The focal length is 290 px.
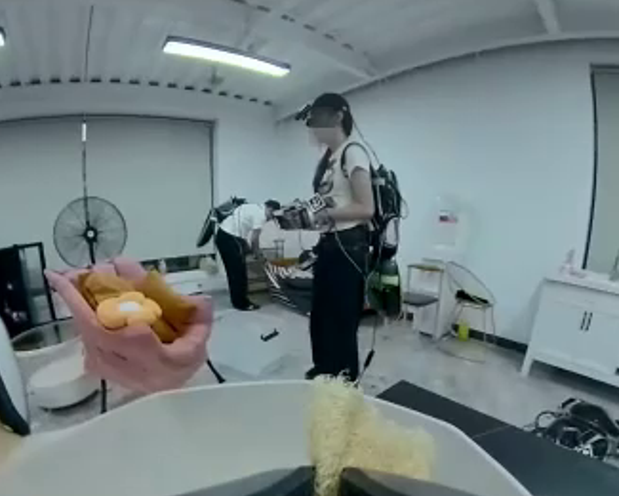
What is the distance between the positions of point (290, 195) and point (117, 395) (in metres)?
3.67

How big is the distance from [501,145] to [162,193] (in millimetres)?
4045

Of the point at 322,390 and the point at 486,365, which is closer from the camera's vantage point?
the point at 322,390

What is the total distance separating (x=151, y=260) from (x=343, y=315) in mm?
3457

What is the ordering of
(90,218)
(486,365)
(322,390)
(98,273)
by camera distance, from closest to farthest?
(322,390), (98,273), (486,365), (90,218)

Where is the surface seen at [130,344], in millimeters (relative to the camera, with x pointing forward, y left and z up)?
(1109, 793, -378)

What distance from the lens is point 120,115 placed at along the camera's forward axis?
3.43 metres

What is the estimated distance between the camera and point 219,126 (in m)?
4.22

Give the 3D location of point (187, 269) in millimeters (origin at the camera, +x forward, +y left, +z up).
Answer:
(4235, 1836, -274)

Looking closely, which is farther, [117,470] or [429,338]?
[429,338]

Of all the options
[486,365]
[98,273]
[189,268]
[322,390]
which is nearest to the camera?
[322,390]

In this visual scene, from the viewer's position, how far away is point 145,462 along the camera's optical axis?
164mm

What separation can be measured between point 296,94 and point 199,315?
147.42 inches

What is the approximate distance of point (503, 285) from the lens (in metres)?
2.29

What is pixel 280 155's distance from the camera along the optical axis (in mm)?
4740

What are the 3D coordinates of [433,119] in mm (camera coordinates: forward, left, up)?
(2825, -1219, 1364)

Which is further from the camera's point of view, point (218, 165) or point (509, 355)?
point (218, 165)

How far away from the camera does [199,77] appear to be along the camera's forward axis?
3.51 metres

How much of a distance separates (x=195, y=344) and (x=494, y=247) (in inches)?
100.22

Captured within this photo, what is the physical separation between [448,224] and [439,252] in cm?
28.6

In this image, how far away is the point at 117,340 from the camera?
3.614ft

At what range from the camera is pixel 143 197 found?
3783mm

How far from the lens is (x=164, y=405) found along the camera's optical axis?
18.8cm
